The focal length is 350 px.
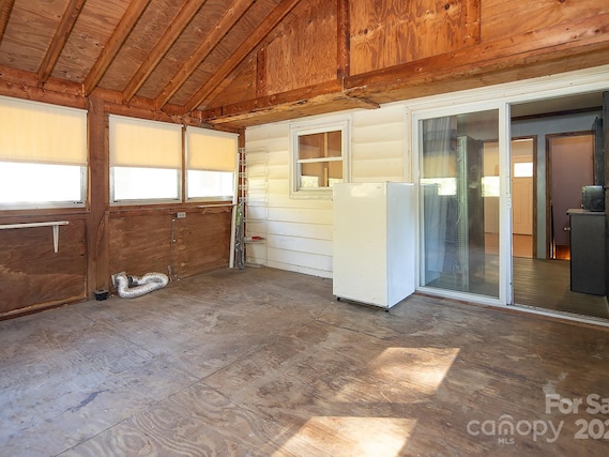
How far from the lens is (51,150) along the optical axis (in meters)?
4.08

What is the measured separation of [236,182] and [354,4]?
11.2 ft

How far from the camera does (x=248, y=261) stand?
644cm

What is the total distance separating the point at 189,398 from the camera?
7.56ft

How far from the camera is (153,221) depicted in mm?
5125

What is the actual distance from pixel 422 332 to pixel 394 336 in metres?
0.29

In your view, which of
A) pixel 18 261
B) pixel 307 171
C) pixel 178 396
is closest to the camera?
pixel 178 396

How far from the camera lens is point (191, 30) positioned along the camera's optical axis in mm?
4126

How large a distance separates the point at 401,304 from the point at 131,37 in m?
4.27

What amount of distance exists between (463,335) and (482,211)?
5.71 ft

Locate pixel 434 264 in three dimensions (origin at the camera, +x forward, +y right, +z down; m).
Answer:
(4.48, 1.65, 0.46)

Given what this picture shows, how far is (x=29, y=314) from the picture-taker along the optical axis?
3.98 meters

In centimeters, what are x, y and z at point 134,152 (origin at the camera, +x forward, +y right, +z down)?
(486, -230, -103)

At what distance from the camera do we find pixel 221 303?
4.27m

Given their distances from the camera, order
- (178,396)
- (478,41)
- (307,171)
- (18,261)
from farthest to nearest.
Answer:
1. (307,171)
2. (18,261)
3. (478,41)
4. (178,396)

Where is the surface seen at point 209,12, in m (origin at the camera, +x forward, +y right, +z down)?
(3.97, -1.06, -2.40)

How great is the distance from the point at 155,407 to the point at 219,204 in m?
4.14

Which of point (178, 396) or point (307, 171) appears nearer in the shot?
point (178, 396)

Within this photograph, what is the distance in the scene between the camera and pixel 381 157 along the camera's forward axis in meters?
4.66

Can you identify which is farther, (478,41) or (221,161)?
(221,161)

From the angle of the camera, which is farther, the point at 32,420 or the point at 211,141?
the point at 211,141

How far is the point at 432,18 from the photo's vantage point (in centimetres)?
332

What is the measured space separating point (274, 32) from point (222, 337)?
151 inches
